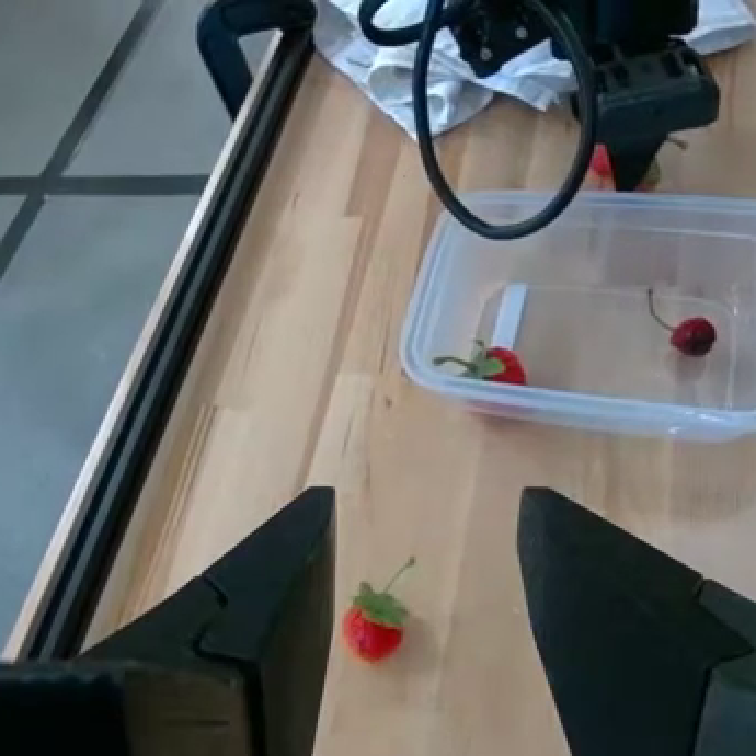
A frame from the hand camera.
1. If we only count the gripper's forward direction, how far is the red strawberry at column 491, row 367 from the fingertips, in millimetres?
258 mm.
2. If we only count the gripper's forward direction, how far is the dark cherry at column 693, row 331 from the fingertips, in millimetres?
248 mm.
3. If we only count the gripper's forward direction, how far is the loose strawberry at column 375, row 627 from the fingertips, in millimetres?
165 mm.
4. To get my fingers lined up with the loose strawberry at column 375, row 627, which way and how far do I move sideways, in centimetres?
Something like 1.1 cm to the left.
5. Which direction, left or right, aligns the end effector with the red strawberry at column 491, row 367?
From what I can see, right.
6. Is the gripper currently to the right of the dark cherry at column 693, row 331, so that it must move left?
no
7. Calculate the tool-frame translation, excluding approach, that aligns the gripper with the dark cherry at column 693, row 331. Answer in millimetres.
Aligning the claw with the dark cherry at column 693, row 331 in the gripper's own frame takes 147 mm to the right and 32 mm down.
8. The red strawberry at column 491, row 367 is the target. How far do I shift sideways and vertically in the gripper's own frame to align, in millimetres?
Go 49 mm to the right and 54 mm down.
